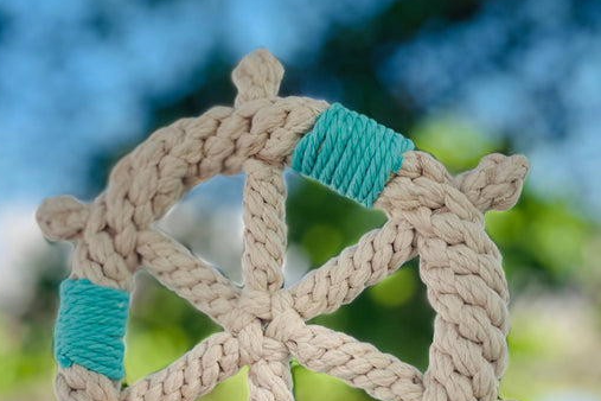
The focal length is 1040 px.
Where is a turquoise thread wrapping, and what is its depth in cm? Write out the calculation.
Position in the image: (350, 153)
Endpoints: (298, 144), (401, 163)
Size in the image = sqrt((401 - 298)^2 + (163 - 144)^2) = 105 px
Real size ≈ 3.4 cm
Distance = focal length * real size / size in the image = 1040 * 3.4 / 105 = 33.7 cm
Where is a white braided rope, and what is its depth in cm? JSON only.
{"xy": [282, 325], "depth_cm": 34.0}
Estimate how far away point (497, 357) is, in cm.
32.6
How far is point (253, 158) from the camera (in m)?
0.345
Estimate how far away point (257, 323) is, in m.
0.342
